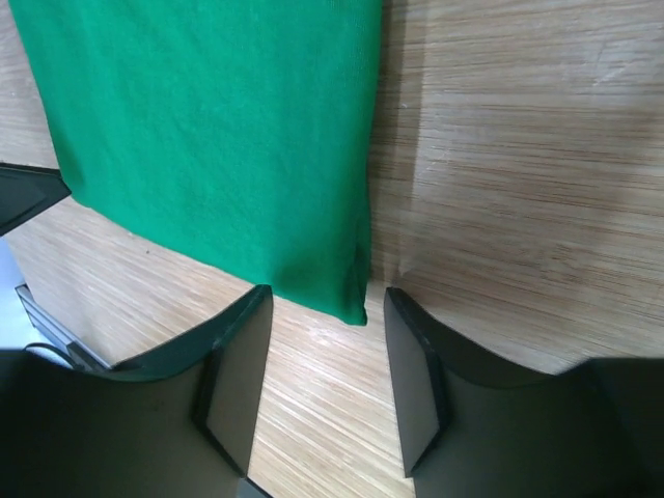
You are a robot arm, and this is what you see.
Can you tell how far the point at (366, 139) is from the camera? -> Approximately 12.5 centimeters.
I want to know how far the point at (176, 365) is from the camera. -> Approximately 7.5 centimeters.
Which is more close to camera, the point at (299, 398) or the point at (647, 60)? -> The point at (647, 60).
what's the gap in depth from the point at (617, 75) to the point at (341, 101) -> by 3.2 centimeters
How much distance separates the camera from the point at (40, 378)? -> It's about 3.7 centimeters away.
